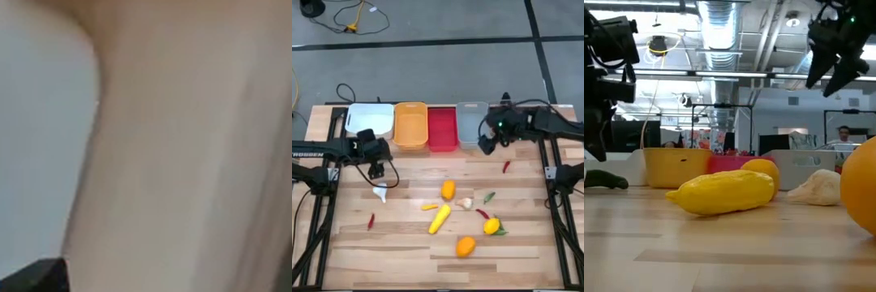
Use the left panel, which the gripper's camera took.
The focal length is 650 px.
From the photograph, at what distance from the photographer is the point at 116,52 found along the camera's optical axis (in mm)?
206

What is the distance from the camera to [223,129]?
186 millimetres

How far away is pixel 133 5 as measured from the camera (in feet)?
0.664

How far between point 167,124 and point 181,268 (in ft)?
0.143

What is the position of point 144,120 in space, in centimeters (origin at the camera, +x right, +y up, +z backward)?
(0.0, 0.8, -20.0)

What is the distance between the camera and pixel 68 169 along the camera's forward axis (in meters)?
0.204

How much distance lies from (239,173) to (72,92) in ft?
0.177

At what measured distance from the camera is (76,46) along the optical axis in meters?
0.197

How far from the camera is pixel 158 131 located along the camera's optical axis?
0.647 ft

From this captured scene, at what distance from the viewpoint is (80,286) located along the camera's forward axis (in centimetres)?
21.1

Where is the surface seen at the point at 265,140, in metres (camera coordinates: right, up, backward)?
(0.034, 0.002, -0.179)

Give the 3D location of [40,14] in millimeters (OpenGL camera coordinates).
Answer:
(-28, 36, -185)

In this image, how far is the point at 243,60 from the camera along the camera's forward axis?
0.183 meters

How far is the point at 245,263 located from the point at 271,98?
47mm

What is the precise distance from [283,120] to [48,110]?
0.065m

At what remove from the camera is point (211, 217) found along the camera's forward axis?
0.615 ft
